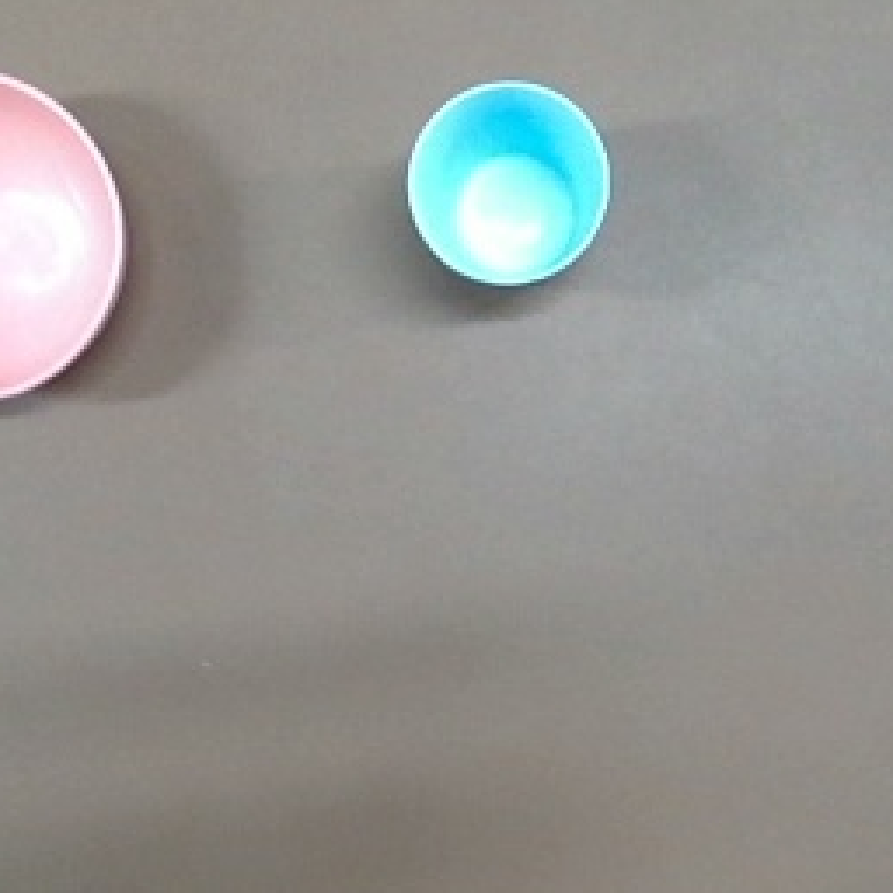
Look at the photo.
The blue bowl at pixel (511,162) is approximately eight centimetres in width.
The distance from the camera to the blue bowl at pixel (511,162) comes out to fifty-eight centimetres.
